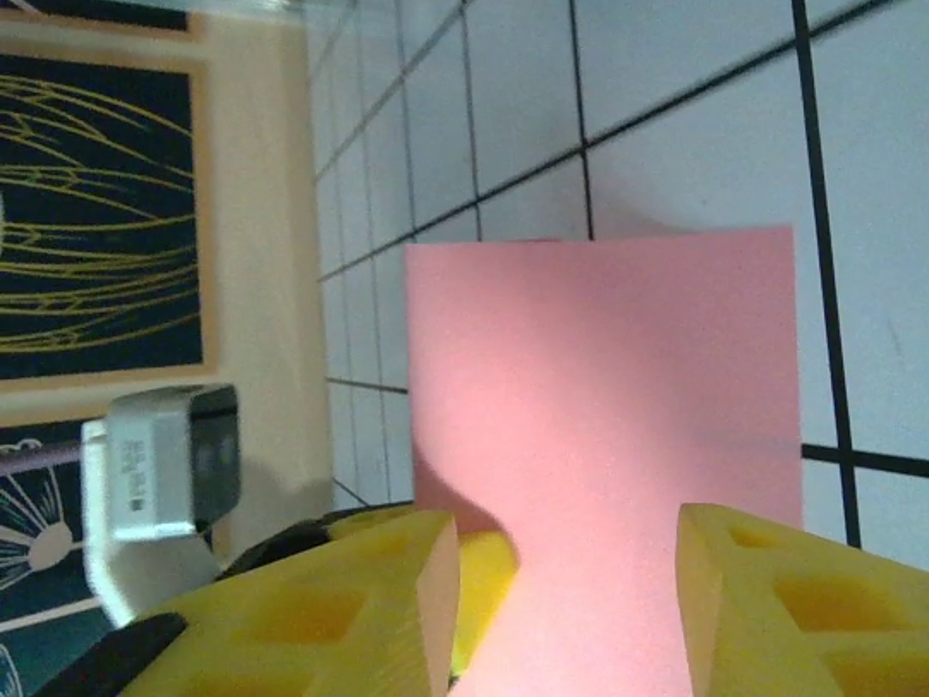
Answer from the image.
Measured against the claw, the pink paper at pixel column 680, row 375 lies right.
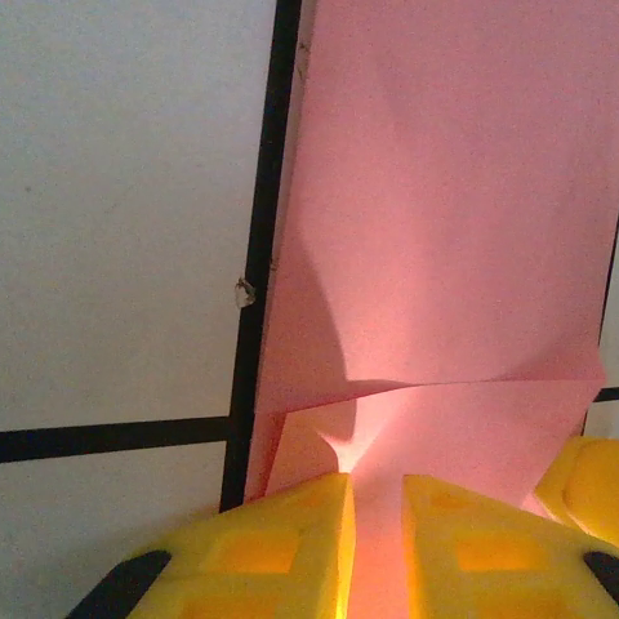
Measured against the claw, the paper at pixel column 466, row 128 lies right.
